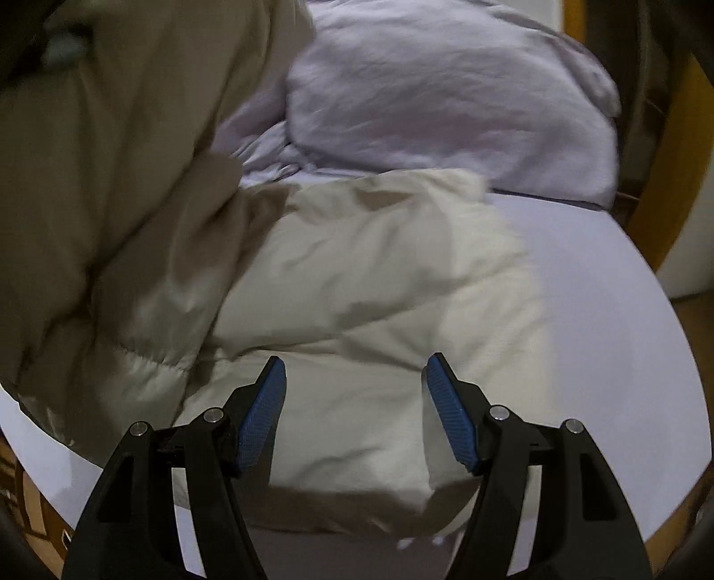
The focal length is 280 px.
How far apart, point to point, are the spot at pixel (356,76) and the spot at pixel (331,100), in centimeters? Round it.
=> It comes to 5 centimeters.
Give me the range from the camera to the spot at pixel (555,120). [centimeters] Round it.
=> 27 centimeters or so.
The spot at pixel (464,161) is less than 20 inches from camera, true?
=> Yes
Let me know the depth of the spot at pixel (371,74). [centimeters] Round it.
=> Roughly 28 centimeters.
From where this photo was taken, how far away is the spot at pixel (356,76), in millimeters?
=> The depth is 285 millimeters.
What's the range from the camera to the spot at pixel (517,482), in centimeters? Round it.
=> Roughly 4 centimeters.
